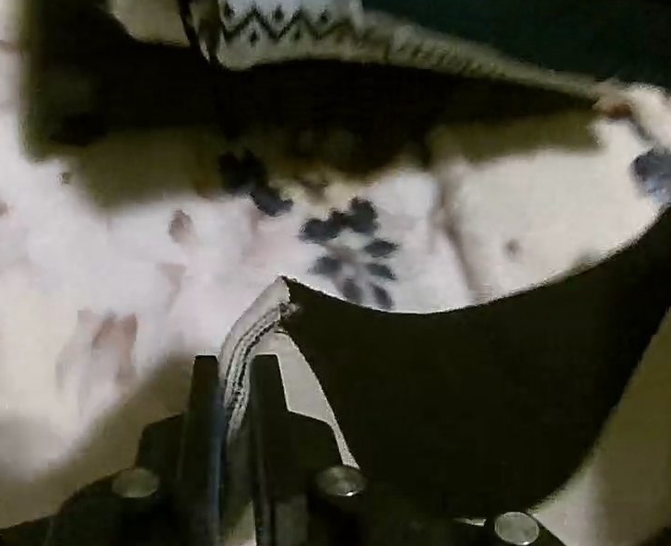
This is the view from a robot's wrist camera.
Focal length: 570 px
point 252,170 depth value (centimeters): 19.3
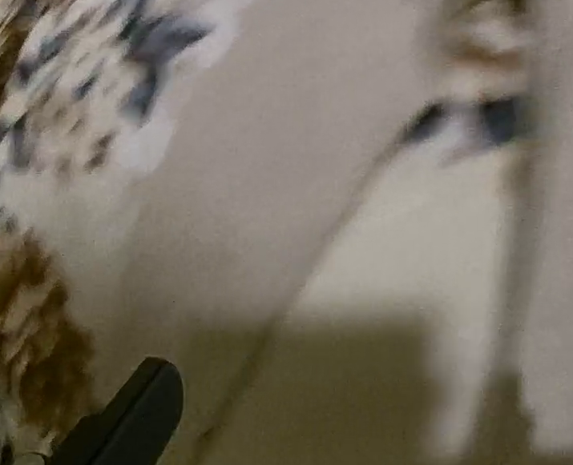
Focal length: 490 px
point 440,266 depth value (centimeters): 16.3
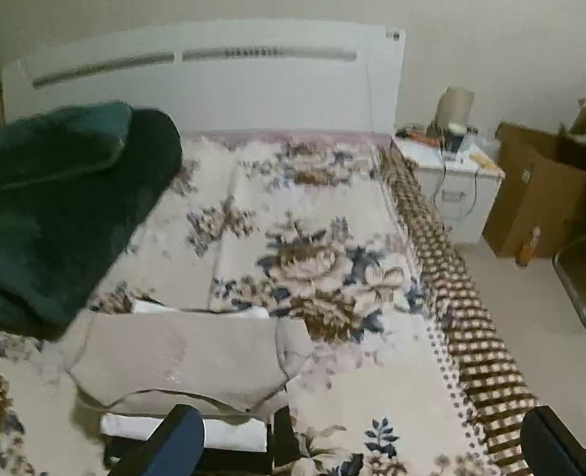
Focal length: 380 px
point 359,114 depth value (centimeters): 143.5
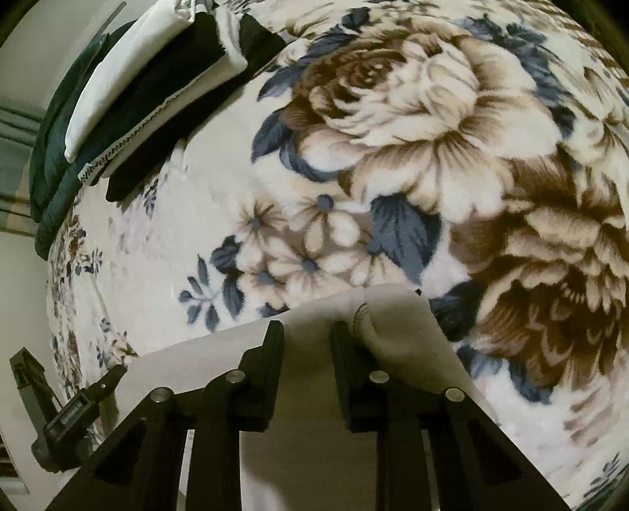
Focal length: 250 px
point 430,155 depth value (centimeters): 12.7
